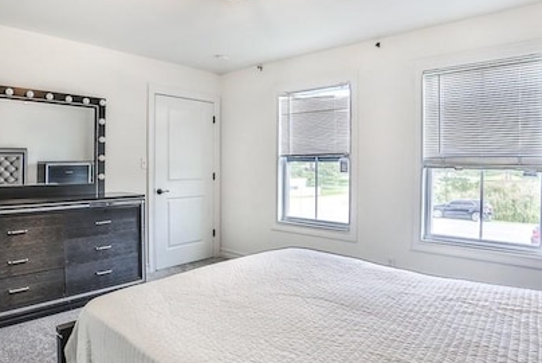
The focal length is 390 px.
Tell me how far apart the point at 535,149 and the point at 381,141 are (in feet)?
3.75

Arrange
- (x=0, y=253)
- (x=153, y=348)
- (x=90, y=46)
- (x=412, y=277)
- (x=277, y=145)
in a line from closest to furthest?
(x=153, y=348) < (x=412, y=277) < (x=0, y=253) < (x=90, y=46) < (x=277, y=145)

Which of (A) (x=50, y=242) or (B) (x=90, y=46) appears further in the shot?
(B) (x=90, y=46)

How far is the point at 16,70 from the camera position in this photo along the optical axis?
318cm

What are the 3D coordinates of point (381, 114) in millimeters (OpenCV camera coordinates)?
(1022, -637, 3829)

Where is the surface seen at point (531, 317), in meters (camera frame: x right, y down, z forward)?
(1.00, 0.52, 1.69)

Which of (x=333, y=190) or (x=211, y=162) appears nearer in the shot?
(x=333, y=190)

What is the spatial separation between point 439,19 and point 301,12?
1169mm

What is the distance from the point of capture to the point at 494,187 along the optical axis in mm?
3398

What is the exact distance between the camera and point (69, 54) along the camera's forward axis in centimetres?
353

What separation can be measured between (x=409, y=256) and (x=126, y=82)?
3.31 meters

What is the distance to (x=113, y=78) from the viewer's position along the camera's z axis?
391cm

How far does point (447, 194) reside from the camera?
3611mm

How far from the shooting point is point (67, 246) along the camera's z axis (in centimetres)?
313

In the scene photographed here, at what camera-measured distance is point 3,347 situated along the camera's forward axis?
2.49 meters

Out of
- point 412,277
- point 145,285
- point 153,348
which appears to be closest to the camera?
point 153,348

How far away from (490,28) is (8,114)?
4.05 metres

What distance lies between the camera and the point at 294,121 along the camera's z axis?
4.47m

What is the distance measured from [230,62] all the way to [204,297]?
337 centimetres

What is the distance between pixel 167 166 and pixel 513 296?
138 inches

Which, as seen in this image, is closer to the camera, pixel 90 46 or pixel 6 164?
pixel 6 164

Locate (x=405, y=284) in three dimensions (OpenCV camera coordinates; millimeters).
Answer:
(658, 509, 2085)

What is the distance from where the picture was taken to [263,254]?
257cm
